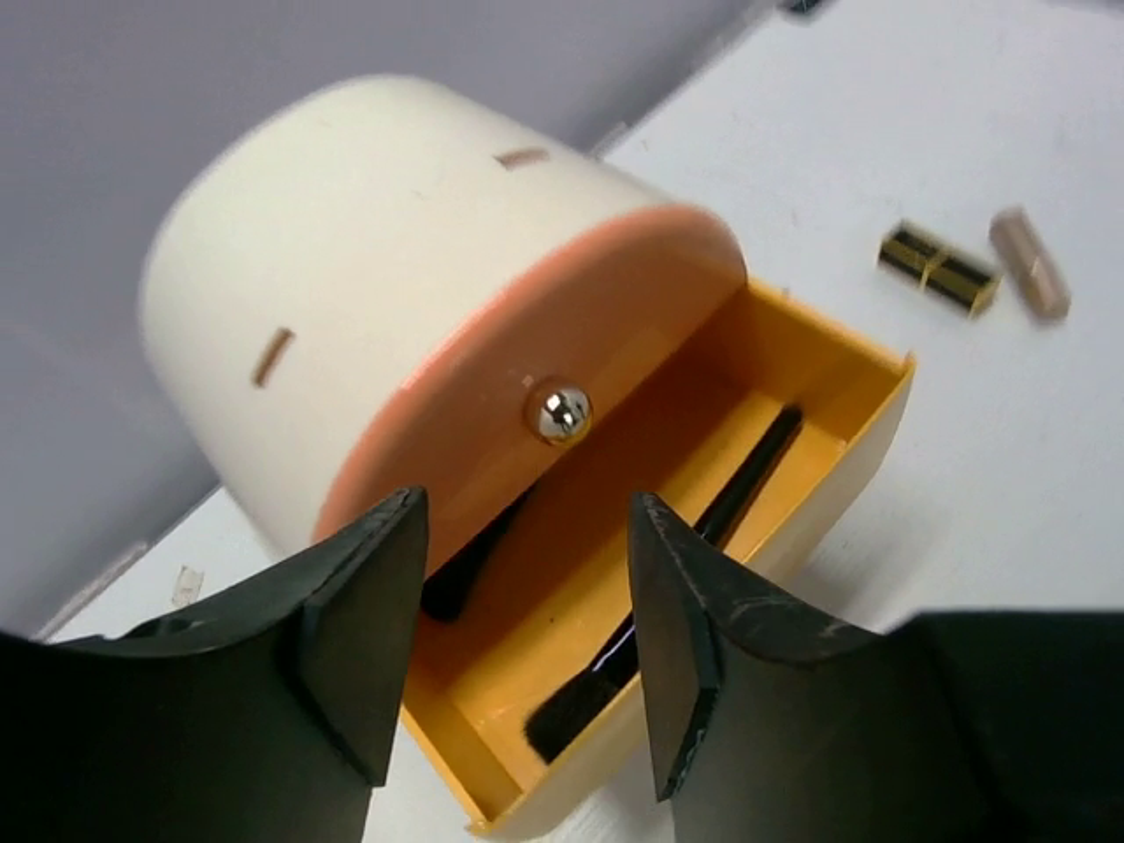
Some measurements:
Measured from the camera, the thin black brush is 295mm away.
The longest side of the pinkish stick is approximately 83mm.
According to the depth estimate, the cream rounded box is 224mm from the camera.
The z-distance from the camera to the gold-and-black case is 444mm.
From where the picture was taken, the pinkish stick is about 432mm away.
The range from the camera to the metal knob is 223mm.
